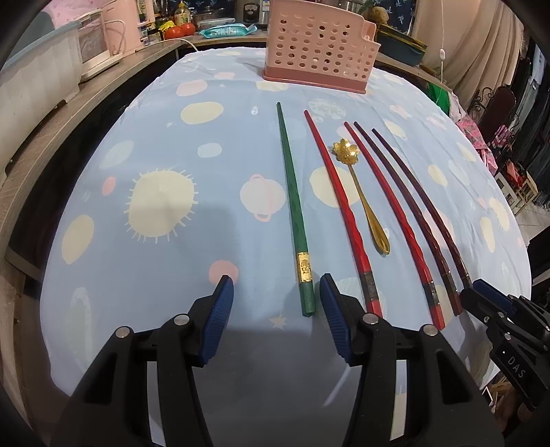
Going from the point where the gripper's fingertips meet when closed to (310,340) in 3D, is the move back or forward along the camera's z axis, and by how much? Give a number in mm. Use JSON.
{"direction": "back", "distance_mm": 21}

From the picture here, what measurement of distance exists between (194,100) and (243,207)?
0.635 ft

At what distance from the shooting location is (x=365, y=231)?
0.151 m

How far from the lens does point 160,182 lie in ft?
0.524

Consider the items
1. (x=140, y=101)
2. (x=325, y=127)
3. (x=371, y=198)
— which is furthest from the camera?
(x=140, y=101)

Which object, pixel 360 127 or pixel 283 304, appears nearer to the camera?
pixel 283 304

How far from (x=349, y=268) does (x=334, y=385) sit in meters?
0.079

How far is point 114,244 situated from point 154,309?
6.3 cm

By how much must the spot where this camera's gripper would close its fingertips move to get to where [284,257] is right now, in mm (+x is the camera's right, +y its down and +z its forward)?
(6, -12, 6)

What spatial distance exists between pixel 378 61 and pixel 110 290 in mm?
948

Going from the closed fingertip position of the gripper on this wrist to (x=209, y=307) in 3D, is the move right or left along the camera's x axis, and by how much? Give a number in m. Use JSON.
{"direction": "left", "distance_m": 0.029}

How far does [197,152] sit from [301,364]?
19.0 cm

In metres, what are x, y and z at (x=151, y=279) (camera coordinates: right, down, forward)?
(-0.082, 0.038, 0.119)

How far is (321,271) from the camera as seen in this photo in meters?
0.133

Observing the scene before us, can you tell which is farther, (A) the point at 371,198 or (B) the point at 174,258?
(A) the point at 371,198

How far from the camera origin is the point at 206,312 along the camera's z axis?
0.270ft

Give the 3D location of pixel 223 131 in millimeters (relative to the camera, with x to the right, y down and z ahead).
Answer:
(-54, -95, 200)

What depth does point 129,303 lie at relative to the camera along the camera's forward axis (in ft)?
0.357

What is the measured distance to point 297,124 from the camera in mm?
217

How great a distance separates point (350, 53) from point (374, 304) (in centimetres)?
34.9

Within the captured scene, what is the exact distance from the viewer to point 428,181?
19.3cm

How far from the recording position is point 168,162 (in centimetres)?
17.3

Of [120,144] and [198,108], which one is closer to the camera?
[120,144]

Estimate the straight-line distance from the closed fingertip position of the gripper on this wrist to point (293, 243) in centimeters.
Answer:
2.7

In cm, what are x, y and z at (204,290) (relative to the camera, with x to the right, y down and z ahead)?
(-4.4, 4.1, 12.1)

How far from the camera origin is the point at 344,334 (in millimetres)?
73

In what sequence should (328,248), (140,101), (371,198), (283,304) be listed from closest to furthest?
(283,304), (328,248), (371,198), (140,101)
